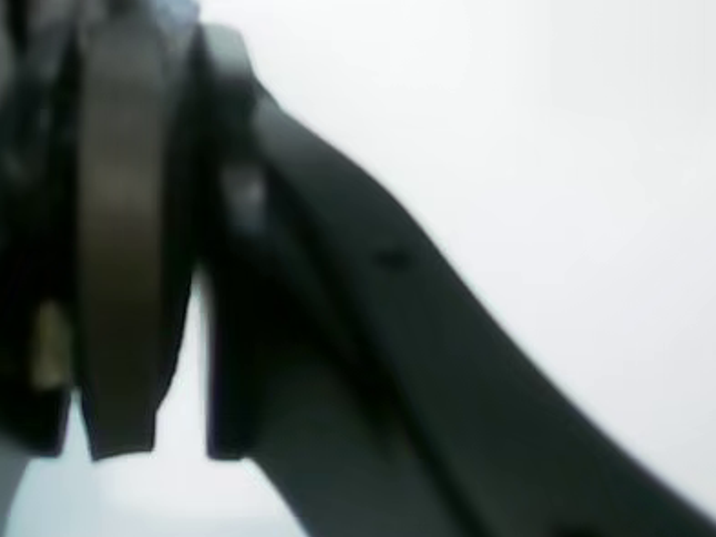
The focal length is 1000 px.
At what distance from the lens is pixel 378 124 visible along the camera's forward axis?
236 millimetres

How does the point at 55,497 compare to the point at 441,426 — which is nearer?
the point at 441,426

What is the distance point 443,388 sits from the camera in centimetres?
7.2

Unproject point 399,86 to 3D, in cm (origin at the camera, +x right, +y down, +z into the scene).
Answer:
(0.9, -4.3, 23.7)

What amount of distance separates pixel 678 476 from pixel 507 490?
0.794ft

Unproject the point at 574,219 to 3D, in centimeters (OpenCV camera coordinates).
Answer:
(5.2, -1.3, 26.4)

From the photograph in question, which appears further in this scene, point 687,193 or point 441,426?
point 687,193

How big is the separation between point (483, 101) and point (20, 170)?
0.171m

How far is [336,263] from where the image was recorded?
84 millimetres

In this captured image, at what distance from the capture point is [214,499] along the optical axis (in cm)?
23.3

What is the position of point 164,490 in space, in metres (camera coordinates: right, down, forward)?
(-0.045, 0.050, 0.228)

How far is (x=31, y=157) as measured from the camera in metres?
0.093

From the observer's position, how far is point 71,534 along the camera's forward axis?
0.219 metres

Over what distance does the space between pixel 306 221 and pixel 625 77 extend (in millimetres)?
193

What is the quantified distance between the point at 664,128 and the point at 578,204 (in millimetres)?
31

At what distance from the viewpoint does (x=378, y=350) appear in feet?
0.246

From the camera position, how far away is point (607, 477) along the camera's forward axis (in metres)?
0.068

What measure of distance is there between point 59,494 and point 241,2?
0.381ft

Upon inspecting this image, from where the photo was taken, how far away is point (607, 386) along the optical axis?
0.277 metres
